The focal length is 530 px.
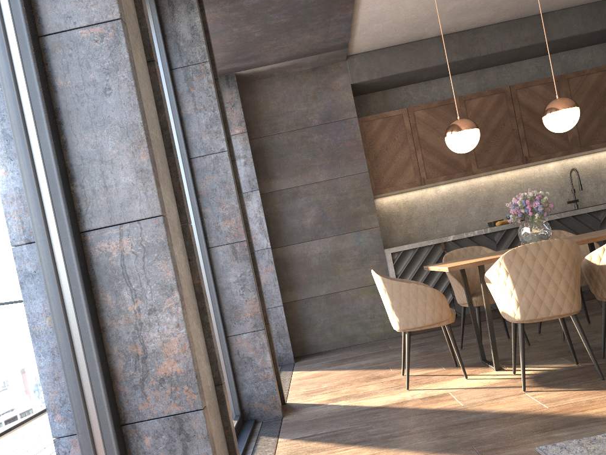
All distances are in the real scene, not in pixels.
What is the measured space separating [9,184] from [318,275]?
450 centimetres

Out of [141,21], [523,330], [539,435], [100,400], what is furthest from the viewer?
[523,330]

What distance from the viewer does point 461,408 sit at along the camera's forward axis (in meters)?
2.93

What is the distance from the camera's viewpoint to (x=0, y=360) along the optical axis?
1153 mm

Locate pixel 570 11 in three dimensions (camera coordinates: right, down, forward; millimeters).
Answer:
(2819, -2257, 5845)

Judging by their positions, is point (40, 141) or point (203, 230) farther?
point (203, 230)

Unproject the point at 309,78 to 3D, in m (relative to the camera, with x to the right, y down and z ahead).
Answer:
(0.07, -1.58, 5.87)

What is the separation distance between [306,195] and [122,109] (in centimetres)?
419

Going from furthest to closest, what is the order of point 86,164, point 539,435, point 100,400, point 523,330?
1. point 523,330
2. point 539,435
3. point 86,164
4. point 100,400

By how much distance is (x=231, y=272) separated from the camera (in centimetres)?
352

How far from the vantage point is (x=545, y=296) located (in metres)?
2.96

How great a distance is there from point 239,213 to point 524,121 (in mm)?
3851

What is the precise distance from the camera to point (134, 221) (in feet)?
5.35

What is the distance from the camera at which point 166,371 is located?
159 cm

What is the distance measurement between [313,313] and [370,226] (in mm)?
1127

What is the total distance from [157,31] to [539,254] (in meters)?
2.72

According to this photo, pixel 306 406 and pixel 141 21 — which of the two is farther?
pixel 306 406

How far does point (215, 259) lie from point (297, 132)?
2.67m

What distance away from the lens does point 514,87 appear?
19.5 feet

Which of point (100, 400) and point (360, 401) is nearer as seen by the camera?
point (100, 400)

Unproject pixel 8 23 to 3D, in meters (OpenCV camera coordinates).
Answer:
(-0.84, -0.58, 1.58)

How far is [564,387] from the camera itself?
2.94m

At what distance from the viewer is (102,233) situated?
1.62 m
